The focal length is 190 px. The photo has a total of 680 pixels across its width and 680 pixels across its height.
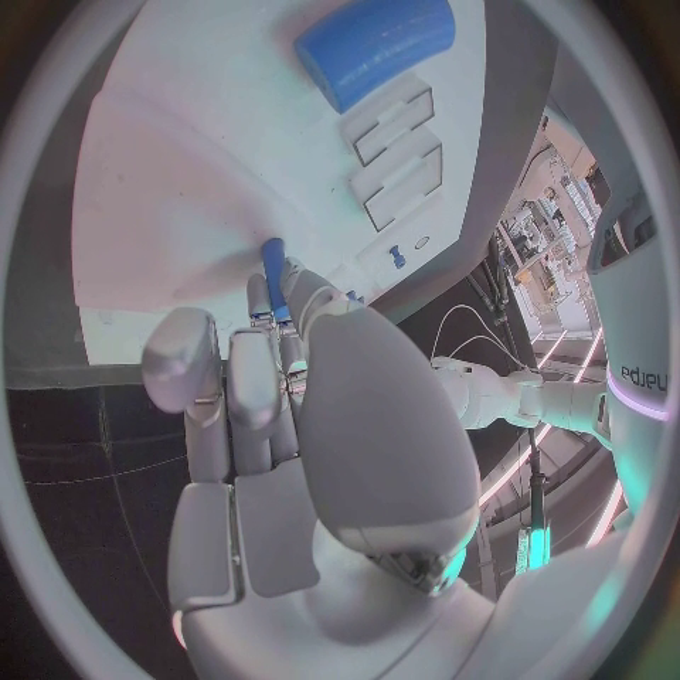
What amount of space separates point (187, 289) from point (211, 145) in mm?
90

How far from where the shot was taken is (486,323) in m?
0.601

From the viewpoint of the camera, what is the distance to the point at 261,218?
0.112 meters

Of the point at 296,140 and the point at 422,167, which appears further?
the point at 422,167

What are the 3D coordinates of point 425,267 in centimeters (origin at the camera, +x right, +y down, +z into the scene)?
(17.8, -11.1, 33.2)

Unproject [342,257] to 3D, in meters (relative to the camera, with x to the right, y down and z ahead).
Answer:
(0.009, -0.068, 0.190)

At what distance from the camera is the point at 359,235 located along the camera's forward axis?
17.2cm

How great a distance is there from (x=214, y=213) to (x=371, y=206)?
10.3 cm

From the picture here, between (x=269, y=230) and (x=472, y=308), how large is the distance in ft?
2.497

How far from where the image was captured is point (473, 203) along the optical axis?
201mm

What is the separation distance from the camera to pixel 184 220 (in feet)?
0.266

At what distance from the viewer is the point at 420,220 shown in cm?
18.6

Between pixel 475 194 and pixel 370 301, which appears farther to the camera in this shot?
pixel 370 301

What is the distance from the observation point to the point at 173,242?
0.086 meters

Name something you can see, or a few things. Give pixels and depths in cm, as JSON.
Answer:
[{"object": "small blue peg", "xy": [272, 278], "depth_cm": 12.0}]

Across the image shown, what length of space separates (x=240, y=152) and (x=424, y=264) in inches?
12.50

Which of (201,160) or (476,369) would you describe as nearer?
(201,160)

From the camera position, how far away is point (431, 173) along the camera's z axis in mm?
112
